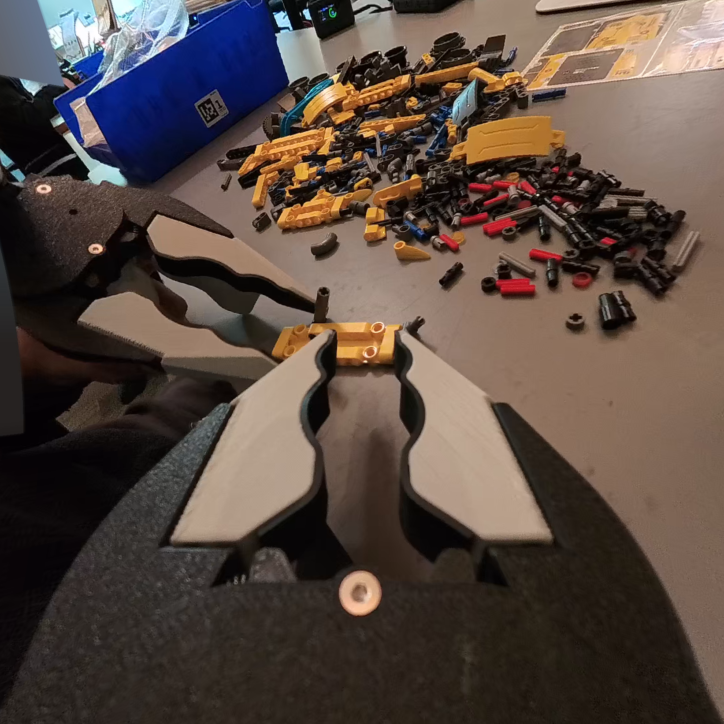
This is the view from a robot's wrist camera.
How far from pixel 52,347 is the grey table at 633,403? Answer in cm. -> 24.1 cm.
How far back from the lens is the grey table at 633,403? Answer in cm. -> 12.9 cm.
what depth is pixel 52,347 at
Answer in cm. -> 16.1 cm.
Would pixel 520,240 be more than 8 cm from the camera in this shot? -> Yes.
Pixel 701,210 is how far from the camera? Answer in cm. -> 16.9 cm.
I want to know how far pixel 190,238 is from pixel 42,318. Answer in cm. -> 7.6 cm.
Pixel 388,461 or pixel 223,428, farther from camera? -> Pixel 388,461.
